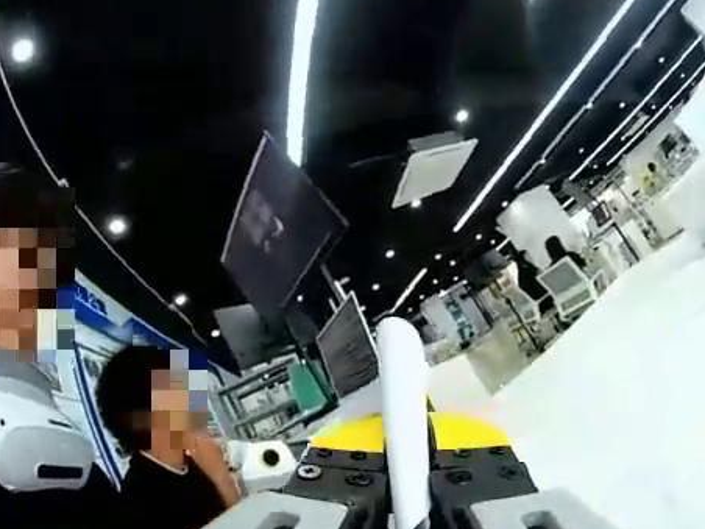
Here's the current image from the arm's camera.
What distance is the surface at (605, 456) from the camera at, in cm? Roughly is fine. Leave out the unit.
19
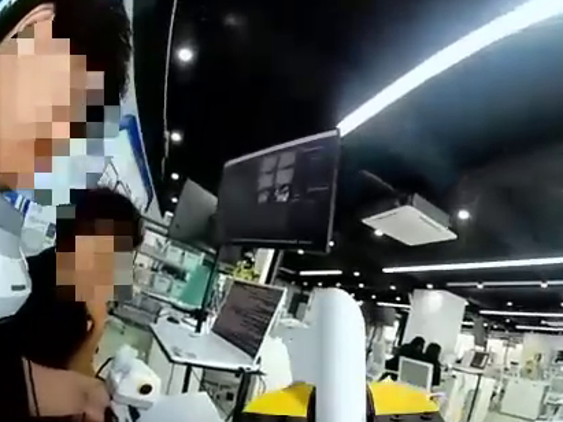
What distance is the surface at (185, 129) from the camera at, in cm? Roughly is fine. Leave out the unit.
380
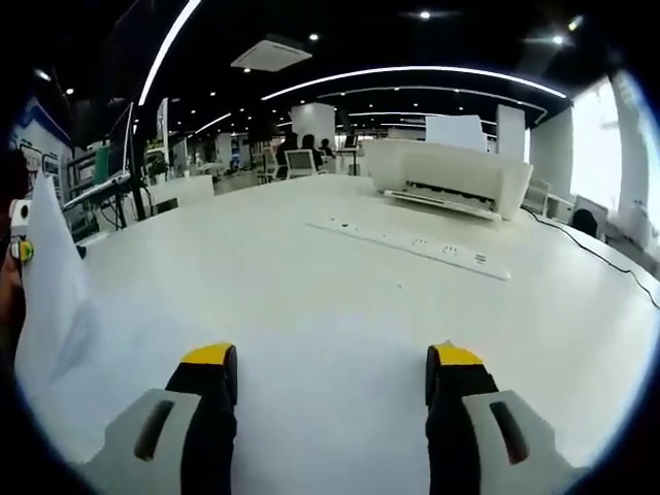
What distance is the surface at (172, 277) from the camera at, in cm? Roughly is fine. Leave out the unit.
20
